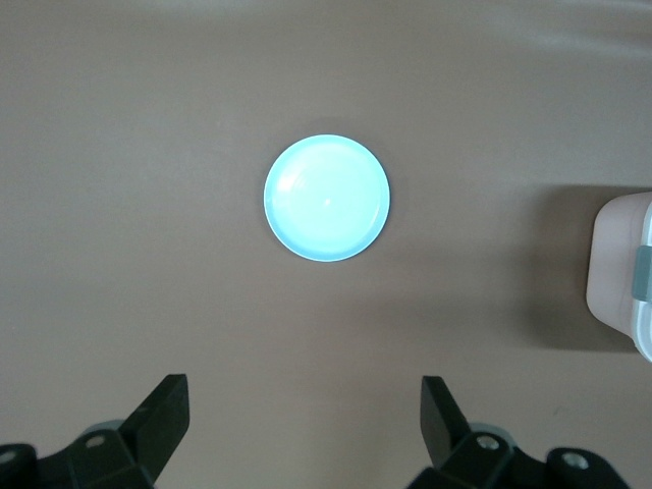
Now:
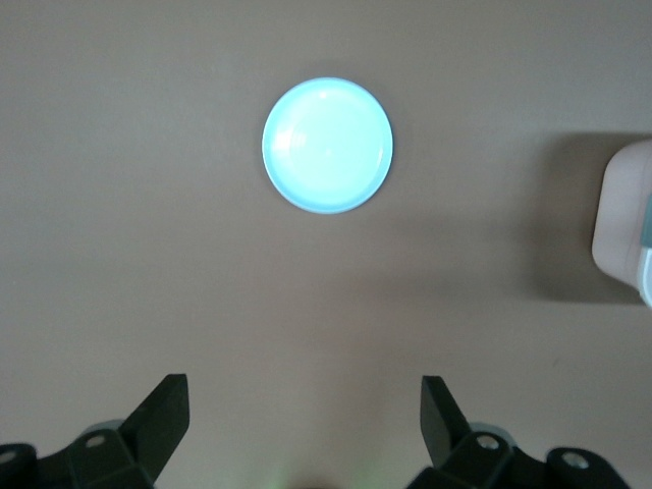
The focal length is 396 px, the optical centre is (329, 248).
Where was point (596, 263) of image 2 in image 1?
[591, 311]
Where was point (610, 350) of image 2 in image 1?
[611, 399]
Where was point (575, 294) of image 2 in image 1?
[572, 342]
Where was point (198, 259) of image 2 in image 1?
[199, 305]
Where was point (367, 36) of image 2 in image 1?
[364, 95]
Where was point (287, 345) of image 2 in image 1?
[286, 393]
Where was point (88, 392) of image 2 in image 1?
hidden
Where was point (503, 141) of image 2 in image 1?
[496, 192]
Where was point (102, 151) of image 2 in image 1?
[110, 200]
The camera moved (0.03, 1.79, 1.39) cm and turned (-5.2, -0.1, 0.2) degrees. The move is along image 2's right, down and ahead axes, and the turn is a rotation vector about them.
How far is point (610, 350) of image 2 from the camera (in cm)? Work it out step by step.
Same point in image 1: (611, 399)
Lens distortion: small
Corrected for the turn = (611, 399) rotated by (5.2, 0.1, -0.2) degrees = (604, 358)
Disparity in y = 358 - 350 = 8 px, too small to triangulate
Depth ≈ 63.5 cm
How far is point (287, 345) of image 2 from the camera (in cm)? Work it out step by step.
Same point in image 1: (286, 393)
Lens distortion: small
Corrected for the turn = (286, 393) rotated by (5.2, 0.1, -0.2) degrees = (288, 354)
Disparity in y = 354 - 345 = 9 px, too small to triangulate
Depth ≈ 64.1 cm
